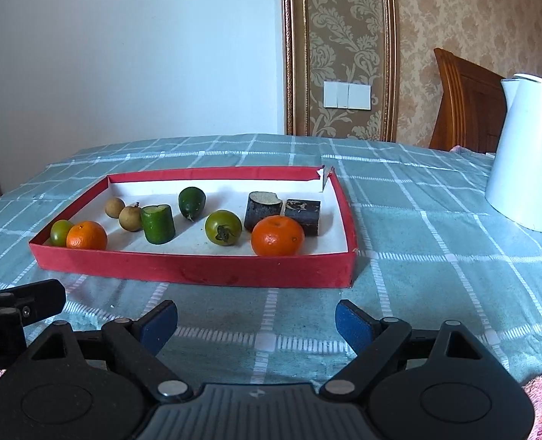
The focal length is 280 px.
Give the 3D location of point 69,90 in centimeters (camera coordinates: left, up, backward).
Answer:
(71.7, 48.6, -75.8)

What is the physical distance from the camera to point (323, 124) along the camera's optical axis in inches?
35.78

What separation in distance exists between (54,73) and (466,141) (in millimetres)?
1597

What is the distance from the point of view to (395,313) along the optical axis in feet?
0.633

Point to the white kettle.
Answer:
[524,150]

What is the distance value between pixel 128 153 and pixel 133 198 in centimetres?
32.1

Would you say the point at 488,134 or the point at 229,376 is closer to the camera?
the point at 229,376

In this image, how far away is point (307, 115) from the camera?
0.885 meters

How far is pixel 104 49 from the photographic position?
0.727 metres

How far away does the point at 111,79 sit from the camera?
0.783 meters

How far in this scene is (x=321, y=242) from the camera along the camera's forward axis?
27.5 centimetres

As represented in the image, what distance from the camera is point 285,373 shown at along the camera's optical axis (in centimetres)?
15.4

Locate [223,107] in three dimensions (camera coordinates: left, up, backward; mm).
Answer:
(156, 386, -910)

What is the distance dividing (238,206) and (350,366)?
28.9 centimetres

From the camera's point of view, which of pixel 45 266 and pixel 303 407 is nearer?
pixel 303 407

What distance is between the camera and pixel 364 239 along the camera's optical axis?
0.924ft

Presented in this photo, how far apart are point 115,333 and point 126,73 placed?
998mm

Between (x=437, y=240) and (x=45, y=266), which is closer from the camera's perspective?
(x=45, y=266)
